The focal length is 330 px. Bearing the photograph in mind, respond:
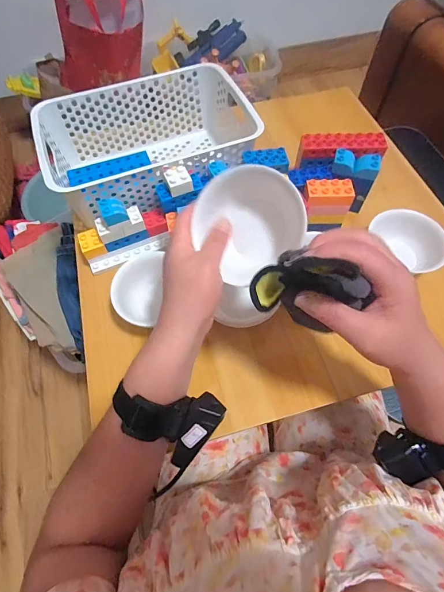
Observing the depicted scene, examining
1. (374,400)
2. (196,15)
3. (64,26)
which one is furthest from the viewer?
(196,15)

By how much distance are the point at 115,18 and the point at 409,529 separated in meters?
1.42

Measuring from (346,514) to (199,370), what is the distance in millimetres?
224

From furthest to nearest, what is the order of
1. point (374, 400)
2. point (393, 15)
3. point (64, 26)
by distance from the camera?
point (64, 26)
point (393, 15)
point (374, 400)

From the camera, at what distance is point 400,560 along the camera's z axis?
0.21 metres

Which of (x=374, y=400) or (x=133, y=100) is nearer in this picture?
(x=374, y=400)

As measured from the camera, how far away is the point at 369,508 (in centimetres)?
26.2

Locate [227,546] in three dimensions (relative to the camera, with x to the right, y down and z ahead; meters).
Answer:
(0.004, 0.177, 0.234)

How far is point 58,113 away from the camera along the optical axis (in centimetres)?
52.1

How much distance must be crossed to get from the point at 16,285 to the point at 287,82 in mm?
1528

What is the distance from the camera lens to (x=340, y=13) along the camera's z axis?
1398 millimetres

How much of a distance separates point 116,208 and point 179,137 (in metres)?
0.27

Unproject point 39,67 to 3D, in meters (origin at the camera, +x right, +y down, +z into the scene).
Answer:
(-0.613, -0.769, 1.119)

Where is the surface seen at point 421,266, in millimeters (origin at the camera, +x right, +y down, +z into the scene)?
(271, -41, 453)

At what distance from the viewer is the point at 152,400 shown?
0.968 ft

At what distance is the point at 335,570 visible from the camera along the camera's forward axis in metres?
0.21

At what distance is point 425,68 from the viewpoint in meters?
0.83

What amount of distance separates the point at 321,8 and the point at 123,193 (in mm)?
1519

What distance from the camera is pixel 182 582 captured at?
0.725 feet

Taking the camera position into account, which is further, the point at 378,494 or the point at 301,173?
the point at 301,173

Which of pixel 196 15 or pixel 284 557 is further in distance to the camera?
pixel 196 15

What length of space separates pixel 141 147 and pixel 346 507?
61.6 centimetres

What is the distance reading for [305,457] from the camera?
435 millimetres
